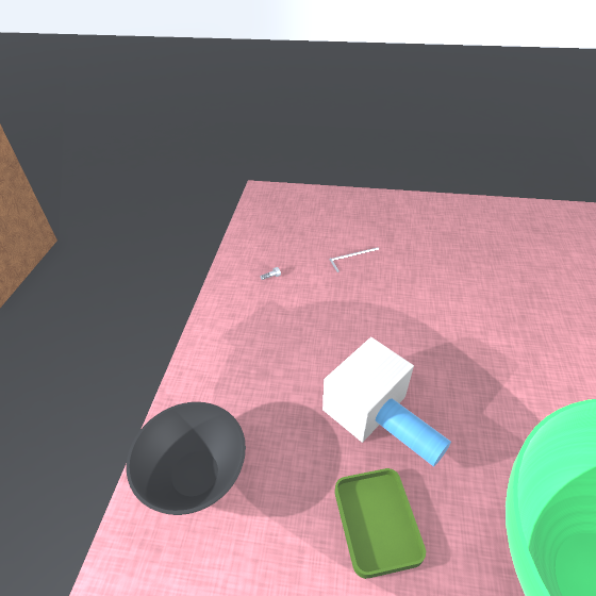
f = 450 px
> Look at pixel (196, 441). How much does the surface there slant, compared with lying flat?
approx. 47 degrees
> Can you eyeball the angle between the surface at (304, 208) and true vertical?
approx. 90 degrees
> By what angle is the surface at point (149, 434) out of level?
approx. 66 degrees
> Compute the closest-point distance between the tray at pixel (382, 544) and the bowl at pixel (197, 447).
approx. 7.6 centimeters
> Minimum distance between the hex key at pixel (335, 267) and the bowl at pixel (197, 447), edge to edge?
approx. 24.3 centimeters
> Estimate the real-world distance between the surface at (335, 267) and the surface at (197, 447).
approx. 27.2 centimeters
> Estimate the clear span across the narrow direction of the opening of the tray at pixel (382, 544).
approx. 5.0 centimeters
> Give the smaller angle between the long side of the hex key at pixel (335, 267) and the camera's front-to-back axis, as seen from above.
approx. 72 degrees
